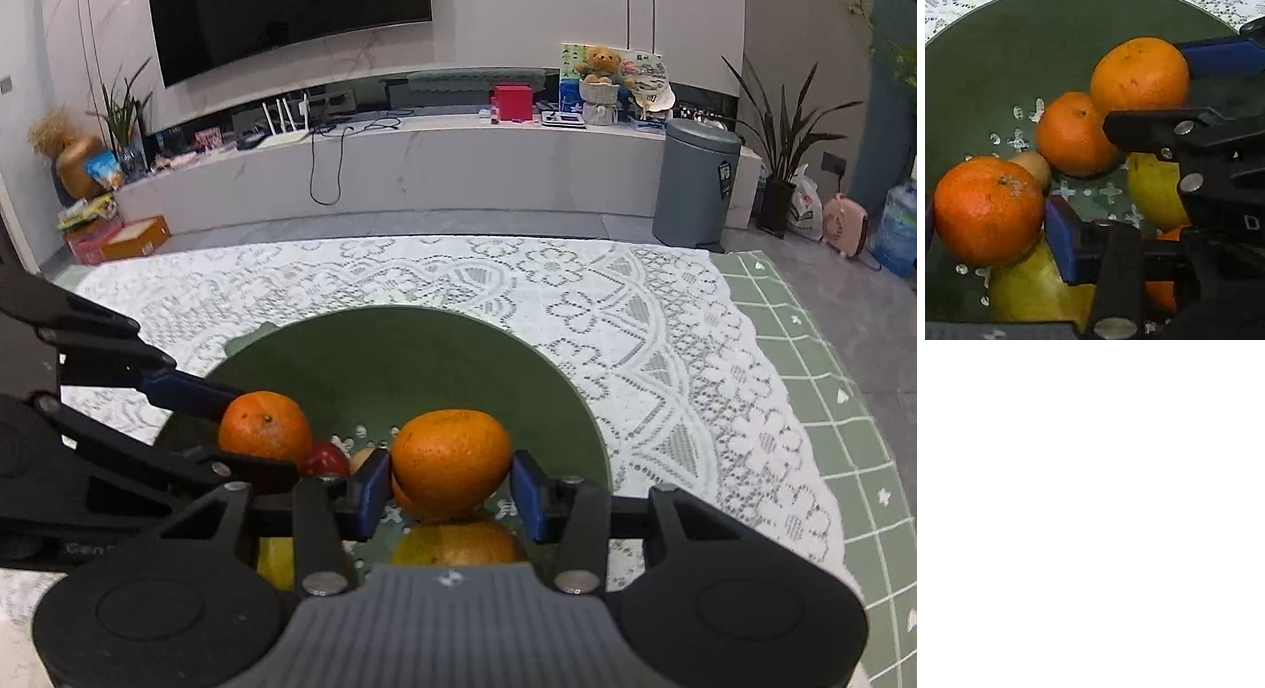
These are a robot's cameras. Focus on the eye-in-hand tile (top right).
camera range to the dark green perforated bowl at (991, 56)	21.0 cm
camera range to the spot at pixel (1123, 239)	10.2 cm
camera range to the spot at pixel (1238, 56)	17.5 cm
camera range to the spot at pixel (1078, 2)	21.1 cm
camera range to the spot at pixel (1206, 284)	7.9 cm
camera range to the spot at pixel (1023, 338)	6.3 cm
